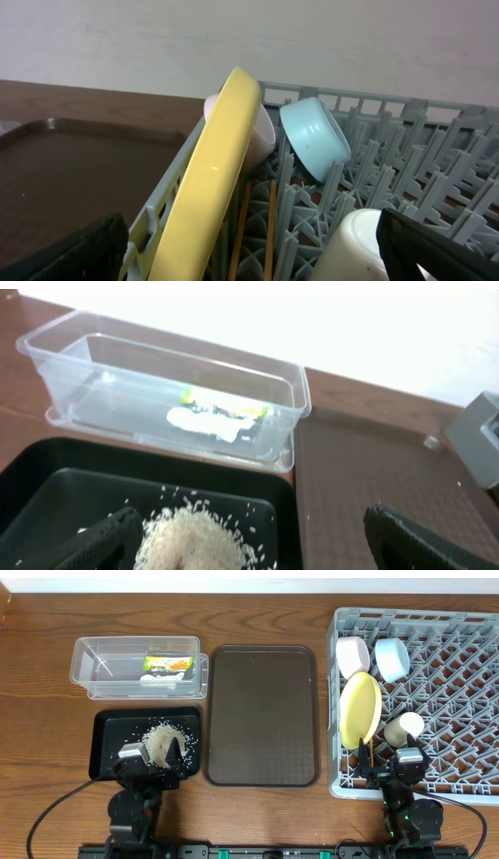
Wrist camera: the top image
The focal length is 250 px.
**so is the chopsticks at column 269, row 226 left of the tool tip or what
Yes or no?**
no

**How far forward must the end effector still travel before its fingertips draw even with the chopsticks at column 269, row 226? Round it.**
6 inches in the pointing direction.

